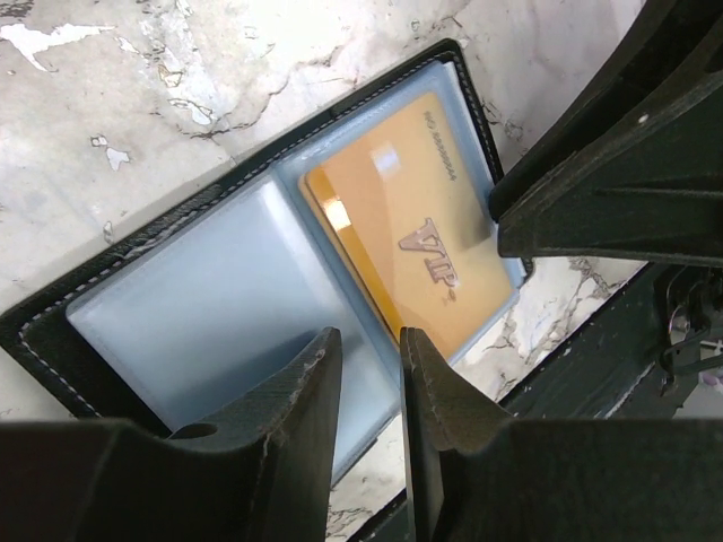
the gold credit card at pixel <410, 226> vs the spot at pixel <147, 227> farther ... gold credit card at pixel <410, 226>
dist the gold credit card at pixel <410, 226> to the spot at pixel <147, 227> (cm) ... 7.9
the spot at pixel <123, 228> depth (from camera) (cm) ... 12.4
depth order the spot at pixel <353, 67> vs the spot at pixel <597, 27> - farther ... spot at pixel <597, 27>
